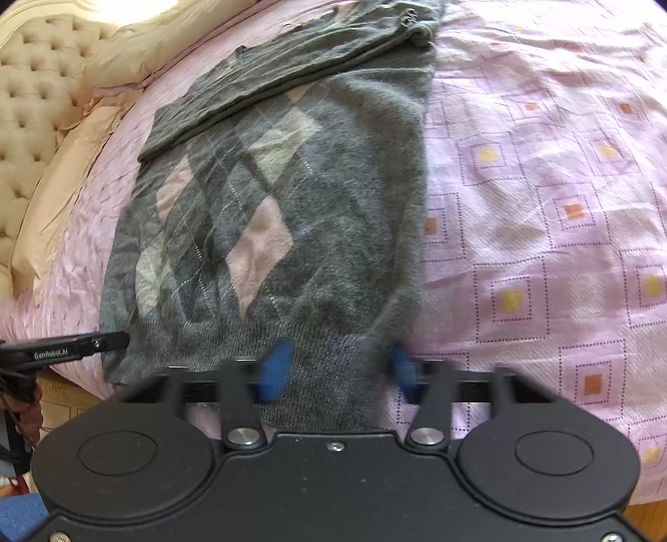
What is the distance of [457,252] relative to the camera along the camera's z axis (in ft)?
0.500

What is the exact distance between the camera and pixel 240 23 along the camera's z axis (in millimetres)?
586

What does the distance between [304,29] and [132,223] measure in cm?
35.7

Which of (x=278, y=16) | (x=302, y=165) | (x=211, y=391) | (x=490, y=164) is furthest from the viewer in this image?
(x=278, y=16)

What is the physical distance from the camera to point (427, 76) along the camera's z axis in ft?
0.639

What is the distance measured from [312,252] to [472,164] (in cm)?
11.0

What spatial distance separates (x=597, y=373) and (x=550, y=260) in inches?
2.35

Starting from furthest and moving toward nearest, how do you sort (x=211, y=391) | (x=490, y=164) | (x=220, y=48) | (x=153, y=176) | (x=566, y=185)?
1. (x=220, y=48)
2. (x=153, y=176)
3. (x=490, y=164)
4. (x=566, y=185)
5. (x=211, y=391)

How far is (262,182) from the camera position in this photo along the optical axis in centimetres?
22.9

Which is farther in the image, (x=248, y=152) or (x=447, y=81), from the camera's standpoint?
(x=248, y=152)

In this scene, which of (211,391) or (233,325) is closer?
(211,391)

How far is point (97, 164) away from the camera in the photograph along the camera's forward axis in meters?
0.612

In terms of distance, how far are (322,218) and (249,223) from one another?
62mm

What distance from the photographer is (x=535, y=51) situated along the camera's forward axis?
170mm

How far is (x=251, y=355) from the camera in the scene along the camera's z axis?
18.5cm

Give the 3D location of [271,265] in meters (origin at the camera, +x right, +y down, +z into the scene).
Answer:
(-0.043, -0.006, 0.195)

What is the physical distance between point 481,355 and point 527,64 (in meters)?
0.220

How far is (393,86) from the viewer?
203mm

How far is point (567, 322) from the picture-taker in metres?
0.115

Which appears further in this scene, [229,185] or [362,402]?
[229,185]

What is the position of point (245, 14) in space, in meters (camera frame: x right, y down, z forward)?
(-0.244, -0.684, 0.578)

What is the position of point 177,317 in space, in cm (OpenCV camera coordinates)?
(-12.8, 3.3, 22.4)

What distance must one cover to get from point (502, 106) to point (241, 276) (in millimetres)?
215
